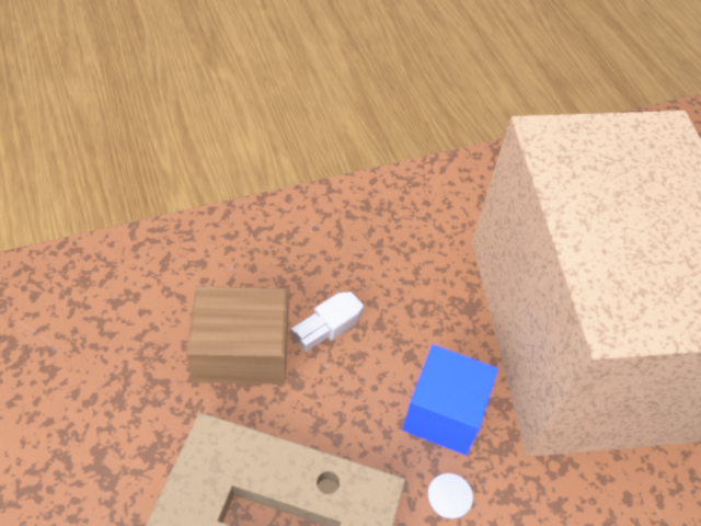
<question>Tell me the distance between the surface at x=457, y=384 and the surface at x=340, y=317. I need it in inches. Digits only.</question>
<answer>2.8</answer>
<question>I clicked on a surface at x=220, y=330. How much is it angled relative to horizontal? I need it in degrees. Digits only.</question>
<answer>0</answer>
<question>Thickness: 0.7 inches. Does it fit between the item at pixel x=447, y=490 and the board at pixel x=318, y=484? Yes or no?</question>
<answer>no</answer>
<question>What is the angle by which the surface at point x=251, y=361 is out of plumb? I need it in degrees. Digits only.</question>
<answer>1</answer>
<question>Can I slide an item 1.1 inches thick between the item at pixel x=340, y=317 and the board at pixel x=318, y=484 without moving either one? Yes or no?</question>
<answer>yes</answer>
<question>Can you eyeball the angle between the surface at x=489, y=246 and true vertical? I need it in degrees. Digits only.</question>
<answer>0</answer>
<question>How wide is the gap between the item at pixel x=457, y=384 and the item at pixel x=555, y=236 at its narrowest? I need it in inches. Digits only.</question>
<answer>0.5</answer>
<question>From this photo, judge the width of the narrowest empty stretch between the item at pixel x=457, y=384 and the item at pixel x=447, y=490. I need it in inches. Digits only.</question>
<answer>0.4</answer>
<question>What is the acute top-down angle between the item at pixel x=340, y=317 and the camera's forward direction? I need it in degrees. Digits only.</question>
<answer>47</answer>
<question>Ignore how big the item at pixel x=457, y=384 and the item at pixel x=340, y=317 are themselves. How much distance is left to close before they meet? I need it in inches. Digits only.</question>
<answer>1.7</answer>
